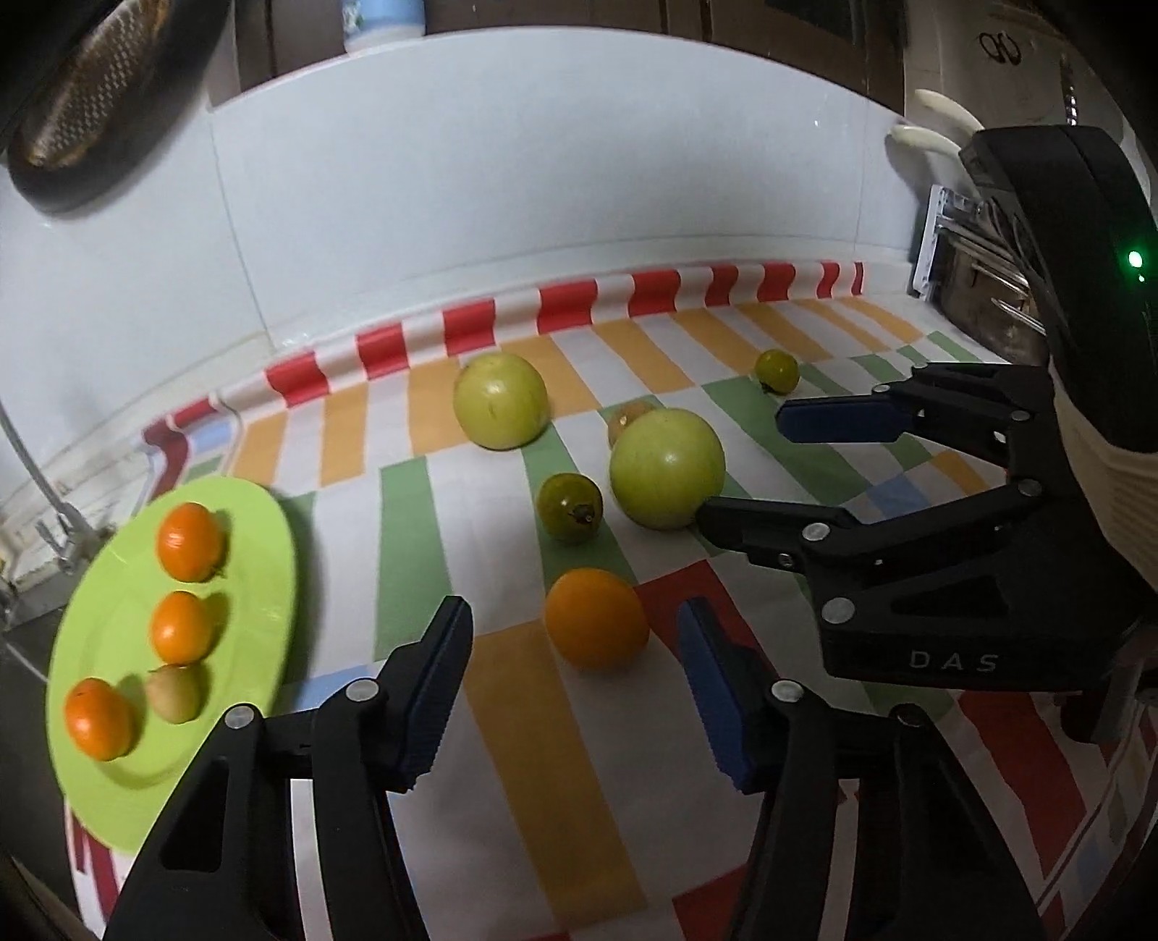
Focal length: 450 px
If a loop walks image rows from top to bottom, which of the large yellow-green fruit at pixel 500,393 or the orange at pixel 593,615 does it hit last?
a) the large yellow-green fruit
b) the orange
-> b
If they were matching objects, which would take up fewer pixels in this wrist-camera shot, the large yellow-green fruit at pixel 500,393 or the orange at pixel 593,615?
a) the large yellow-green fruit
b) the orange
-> a
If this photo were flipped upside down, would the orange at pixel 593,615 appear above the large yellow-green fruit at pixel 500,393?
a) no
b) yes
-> b
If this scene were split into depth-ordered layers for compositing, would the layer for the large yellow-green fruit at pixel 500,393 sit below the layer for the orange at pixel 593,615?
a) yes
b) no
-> a
